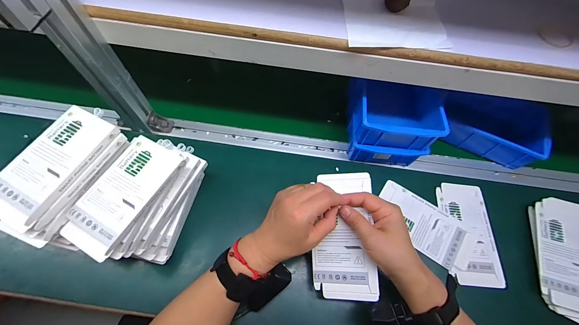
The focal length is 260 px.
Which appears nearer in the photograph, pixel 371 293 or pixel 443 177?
pixel 371 293

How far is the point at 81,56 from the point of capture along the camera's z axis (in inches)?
13.59

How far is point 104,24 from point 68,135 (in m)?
0.158

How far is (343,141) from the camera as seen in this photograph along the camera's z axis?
53.0 cm

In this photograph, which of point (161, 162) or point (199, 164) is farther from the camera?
point (199, 164)

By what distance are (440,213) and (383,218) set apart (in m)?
0.190

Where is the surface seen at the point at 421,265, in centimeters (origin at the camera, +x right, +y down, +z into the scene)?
(16.2, 12.7, 32.2)

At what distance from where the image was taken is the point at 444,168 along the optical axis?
20.28 inches

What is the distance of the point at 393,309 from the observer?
1.102 ft

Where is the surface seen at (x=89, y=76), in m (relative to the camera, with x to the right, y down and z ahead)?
(-0.287, -0.124, 0.375)

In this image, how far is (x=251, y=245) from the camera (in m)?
0.330

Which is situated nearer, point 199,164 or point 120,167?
point 120,167

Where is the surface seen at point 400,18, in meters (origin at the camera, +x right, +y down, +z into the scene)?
(0.148, -0.192, 0.349)

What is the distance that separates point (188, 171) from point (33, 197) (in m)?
0.170

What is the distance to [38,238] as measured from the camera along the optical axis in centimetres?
30.4

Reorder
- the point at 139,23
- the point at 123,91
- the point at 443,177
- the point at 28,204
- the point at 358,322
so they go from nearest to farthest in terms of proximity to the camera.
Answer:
the point at 28,204 → the point at 139,23 → the point at 358,322 → the point at 123,91 → the point at 443,177

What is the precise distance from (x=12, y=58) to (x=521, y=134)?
1192 millimetres

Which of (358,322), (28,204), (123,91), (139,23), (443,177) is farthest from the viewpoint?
(443,177)

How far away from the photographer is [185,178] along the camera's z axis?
388mm

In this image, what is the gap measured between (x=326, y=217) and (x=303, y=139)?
0.228m

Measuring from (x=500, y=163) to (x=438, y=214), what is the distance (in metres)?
0.189

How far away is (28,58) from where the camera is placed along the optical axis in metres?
0.671

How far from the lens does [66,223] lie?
32.2cm
